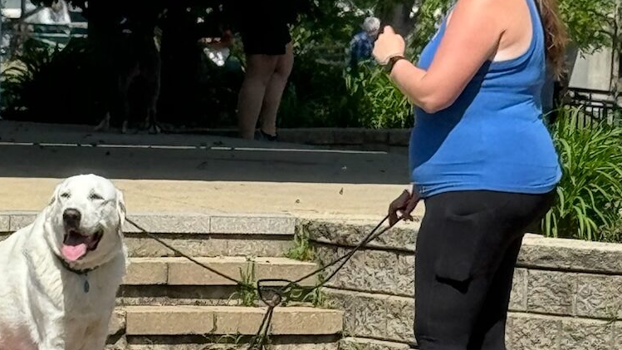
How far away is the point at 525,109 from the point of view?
5.88 meters

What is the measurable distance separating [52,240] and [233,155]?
6.40 metres

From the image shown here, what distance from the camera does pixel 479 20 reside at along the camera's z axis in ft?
18.8

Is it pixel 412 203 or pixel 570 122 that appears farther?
pixel 570 122

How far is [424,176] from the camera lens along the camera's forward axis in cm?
589

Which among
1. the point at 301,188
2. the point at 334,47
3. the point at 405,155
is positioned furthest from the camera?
the point at 334,47

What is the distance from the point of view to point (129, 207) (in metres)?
8.86

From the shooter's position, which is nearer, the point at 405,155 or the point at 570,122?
the point at 570,122

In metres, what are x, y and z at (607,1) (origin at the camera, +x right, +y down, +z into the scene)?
(7.04, -4.13, 45.58)

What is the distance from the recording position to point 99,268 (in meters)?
6.44

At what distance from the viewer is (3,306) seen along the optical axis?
21.6ft

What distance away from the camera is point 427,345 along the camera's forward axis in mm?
5936

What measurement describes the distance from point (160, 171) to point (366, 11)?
33.8m

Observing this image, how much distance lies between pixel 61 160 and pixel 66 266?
6.03 meters

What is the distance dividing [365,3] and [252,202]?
33149 mm

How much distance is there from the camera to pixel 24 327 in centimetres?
655

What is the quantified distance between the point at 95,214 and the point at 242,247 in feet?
7.44

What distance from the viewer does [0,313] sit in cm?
659

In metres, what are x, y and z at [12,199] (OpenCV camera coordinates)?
(-1.46, 0.12, 9.30)

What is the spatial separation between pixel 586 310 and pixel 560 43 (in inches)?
74.4

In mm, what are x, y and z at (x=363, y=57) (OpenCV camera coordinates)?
(853, -1913, 31159)

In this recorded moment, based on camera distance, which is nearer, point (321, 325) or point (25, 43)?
point (321, 325)

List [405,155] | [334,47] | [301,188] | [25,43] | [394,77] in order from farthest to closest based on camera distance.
[334,47] > [25,43] > [405,155] > [301,188] > [394,77]
